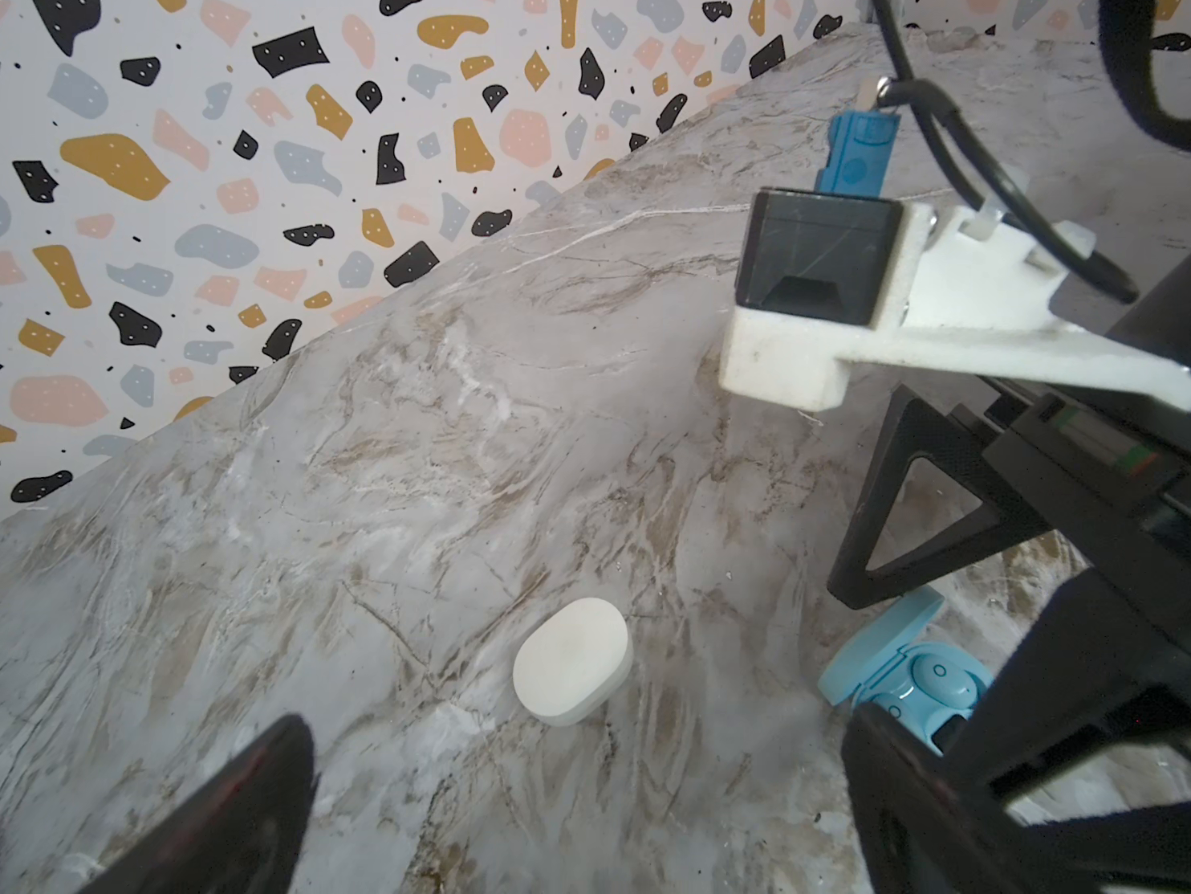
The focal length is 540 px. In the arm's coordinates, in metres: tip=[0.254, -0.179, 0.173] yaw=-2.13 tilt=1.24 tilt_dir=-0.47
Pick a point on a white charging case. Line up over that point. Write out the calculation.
White charging case: at (572, 664)
Going straight down, the gripper lands at: (679, 867)
Offset right in the picture: about -0.037 m
Offset up in the picture: about 0.069 m
Picture right, in the arm's axes = (cos(yaw), sin(yaw)) = (cos(-2.13), sin(-2.13)) = (-0.531, -0.848)
Picture up, in the arm's axes = (-sin(yaw), cos(yaw)) = (0.848, -0.531)
Move = offset right * picture right + offset up * picture up = -0.037 * (-0.531, -0.848) + 0.069 * (0.848, -0.531) = (0.078, -0.005) m
Target = tip + move = (0.254, -0.179) + (0.078, -0.005) = (0.332, -0.184) m
Distance to move = sqrt(0.078^2 + (-0.005)^2) = 0.078 m
Lined up to begin with (within 0.02 m)? 0.078 >= 0.02, so no
